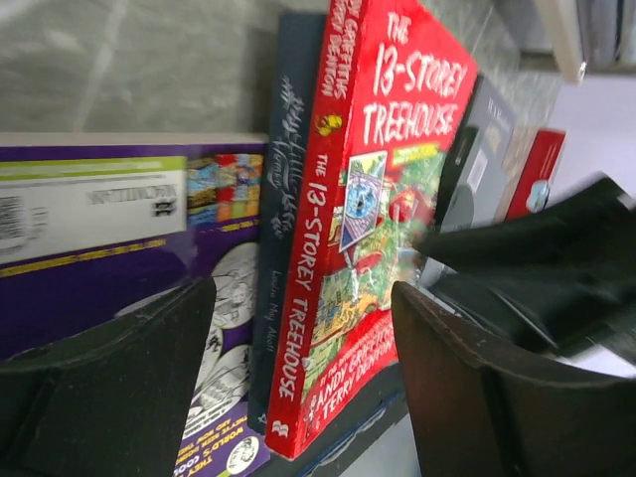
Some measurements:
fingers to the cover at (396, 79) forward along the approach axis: 0.071 m
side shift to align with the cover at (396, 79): 0.038 m to the right
